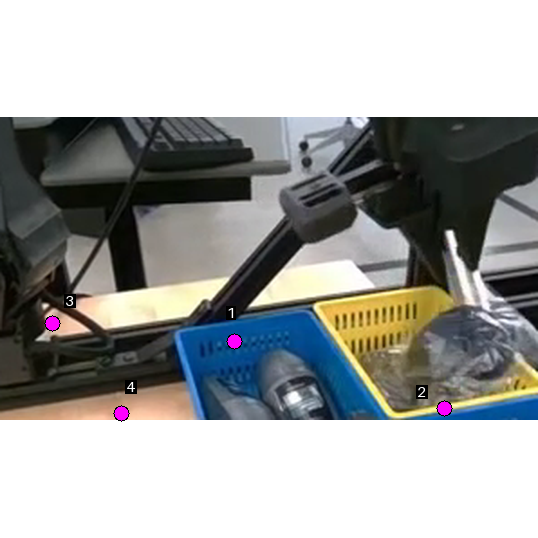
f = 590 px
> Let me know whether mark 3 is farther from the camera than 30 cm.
Yep.
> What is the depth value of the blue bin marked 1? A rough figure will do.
Around 46 cm.
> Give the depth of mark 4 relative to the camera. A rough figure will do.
Around 45 cm.
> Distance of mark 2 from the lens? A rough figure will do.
Around 36 cm.
